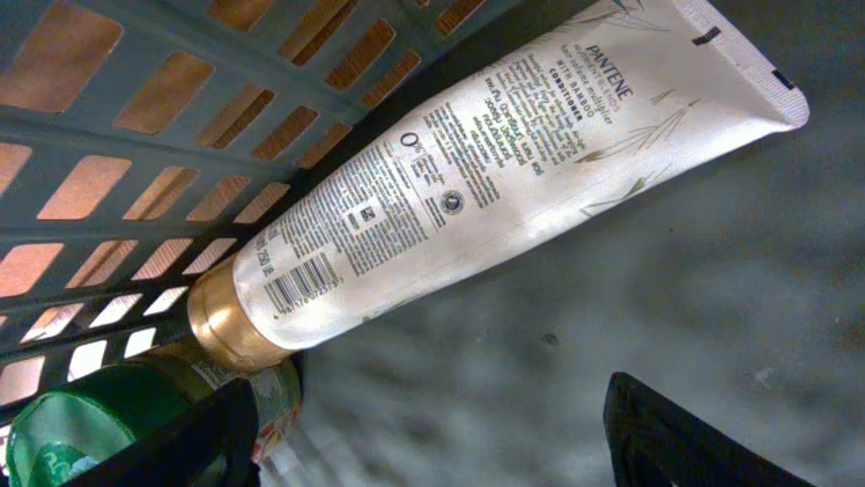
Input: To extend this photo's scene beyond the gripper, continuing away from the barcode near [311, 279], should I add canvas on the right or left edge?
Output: right
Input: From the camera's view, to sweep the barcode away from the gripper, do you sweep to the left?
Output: yes
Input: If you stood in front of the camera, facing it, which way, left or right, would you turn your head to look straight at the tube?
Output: left
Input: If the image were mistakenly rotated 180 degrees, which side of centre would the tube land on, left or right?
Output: left
